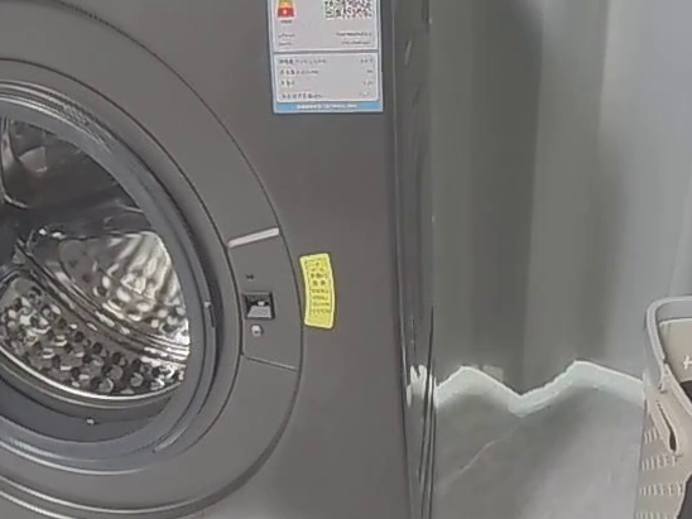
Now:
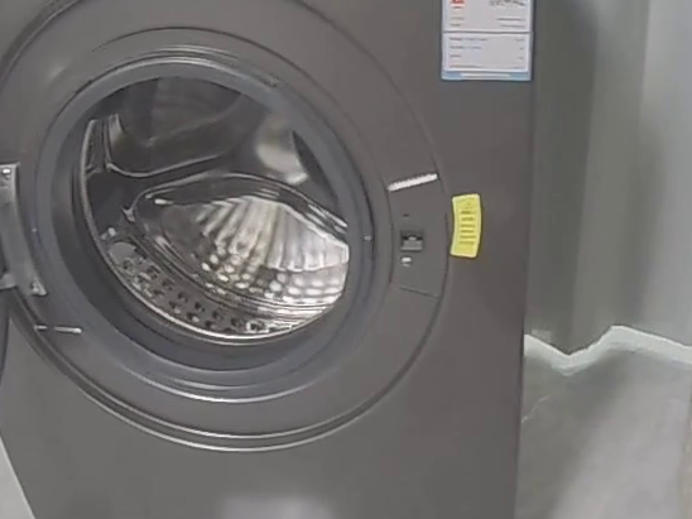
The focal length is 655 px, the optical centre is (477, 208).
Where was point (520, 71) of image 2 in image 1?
[369, 99]
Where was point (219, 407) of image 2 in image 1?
[81, 477]
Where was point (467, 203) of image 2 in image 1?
[317, 264]
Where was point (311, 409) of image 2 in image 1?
[174, 487]
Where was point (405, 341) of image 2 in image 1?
[266, 419]
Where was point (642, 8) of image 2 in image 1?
[596, 11]
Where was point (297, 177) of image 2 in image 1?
hidden
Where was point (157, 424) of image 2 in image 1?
[21, 491]
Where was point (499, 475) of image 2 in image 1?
out of view
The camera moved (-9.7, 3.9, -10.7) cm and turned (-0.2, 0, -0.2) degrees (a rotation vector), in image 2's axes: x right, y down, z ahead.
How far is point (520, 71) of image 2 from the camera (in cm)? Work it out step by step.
Same point in image 1: (369, 99)
Lens distortion: small
With the camera's turn undone = (369, 99) rotated by (0.2, 0, 0.2) degrees = (369, 96)
Parallax in x = 369 − 520 = -151 px
Pixels from centre = 369 − 477 = -108 px
Depth = (focal length × move right − pixels from centre × move ahead) ÷ parallax = (655 × (-9.7) − (-108) × (-10.7)) ÷ (-151) = (-6353.5 − 1155.6) ÷ (-151) = -7509.1 ÷ (-151) = 49.7 cm
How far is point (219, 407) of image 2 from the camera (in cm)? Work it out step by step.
Same point in image 1: (81, 477)
Lens distortion: too large to triangulate
Depth ≈ 60.5 cm
